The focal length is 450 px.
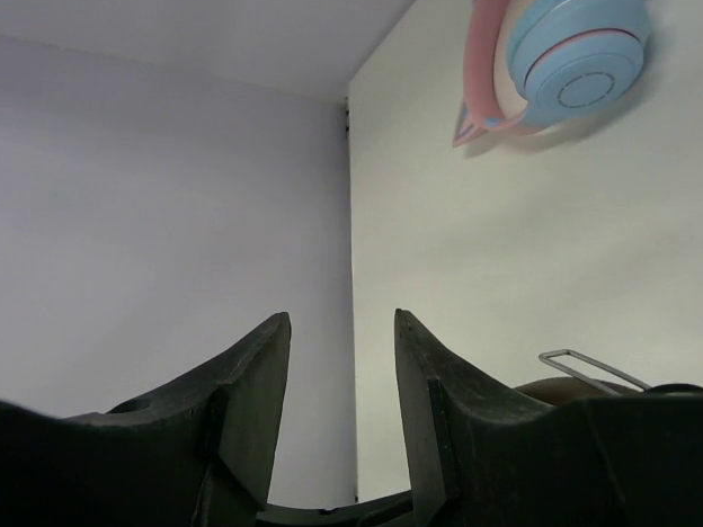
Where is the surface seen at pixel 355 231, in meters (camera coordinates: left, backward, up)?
(-0.006, -0.682, 0.049)

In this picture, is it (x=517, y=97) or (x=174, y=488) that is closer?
(x=174, y=488)

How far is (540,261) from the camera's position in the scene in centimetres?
35.3

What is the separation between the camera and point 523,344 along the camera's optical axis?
364 millimetres

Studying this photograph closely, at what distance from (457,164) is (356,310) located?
28.5 cm

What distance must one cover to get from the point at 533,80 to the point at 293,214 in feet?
1.64

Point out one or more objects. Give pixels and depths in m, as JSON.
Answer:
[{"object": "enclosure walls", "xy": [163, 195], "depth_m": 0.660}]

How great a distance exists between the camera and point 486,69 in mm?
410

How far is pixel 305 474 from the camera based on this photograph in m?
0.67

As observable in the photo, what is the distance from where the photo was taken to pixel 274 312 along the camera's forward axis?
27.31 inches

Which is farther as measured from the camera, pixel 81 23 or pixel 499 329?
pixel 81 23

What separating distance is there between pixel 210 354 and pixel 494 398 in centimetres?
62.4

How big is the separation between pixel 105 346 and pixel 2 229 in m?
0.20

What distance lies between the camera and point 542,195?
0.35 metres

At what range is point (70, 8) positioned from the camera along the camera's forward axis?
1.877 feet

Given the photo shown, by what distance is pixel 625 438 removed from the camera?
31mm

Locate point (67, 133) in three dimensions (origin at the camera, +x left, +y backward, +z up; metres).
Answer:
(0.399, -0.623, 0.183)
